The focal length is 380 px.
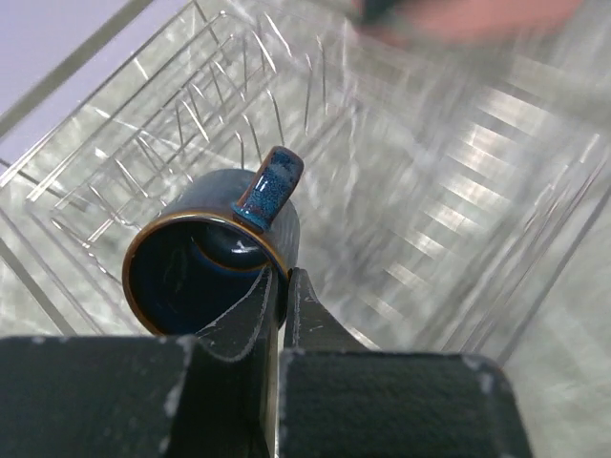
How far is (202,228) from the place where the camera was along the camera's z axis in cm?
18.1

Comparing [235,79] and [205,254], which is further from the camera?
[235,79]

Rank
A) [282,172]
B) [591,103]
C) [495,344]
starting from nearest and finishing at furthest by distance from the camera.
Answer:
[282,172]
[495,344]
[591,103]

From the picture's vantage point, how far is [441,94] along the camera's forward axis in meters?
0.374

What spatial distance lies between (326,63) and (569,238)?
0.972 feet

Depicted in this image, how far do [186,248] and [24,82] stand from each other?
1.294 ft

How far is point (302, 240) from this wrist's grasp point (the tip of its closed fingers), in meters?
0.193

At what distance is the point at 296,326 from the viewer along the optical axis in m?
0.087

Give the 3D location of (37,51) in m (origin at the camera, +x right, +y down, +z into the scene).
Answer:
(-0.294, -0.199, 0.408)

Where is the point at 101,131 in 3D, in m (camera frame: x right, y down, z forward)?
(-0.242, -0.120, 0.443)

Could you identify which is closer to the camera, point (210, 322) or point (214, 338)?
point (214, 338)

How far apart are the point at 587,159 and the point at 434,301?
18.5 centimetres

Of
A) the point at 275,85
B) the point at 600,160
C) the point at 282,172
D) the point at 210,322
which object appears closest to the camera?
the point at 282,172

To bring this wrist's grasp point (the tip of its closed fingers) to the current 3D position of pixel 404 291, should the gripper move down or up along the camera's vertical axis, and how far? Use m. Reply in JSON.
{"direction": "down", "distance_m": 0.032}

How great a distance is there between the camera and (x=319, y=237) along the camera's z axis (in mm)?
341

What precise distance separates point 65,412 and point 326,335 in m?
0.058

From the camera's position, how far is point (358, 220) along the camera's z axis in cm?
34.0

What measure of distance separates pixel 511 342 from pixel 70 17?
545 millimetres

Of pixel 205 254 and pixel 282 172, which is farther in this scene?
pixel 205 254

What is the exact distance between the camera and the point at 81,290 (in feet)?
1.205

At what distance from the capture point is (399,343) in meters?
0.295

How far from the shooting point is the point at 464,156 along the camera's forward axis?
34.4cm

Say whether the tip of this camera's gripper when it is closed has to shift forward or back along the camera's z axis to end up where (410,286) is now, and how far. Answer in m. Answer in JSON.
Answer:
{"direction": "forward", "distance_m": 0.160}

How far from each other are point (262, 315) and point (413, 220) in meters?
0.261

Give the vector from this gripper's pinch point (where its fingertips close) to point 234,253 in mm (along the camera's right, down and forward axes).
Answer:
(-29, -7, 37)

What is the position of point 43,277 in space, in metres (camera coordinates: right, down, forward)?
(-0.269, 0.047, 0.382)

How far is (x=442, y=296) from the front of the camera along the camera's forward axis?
30.2cm
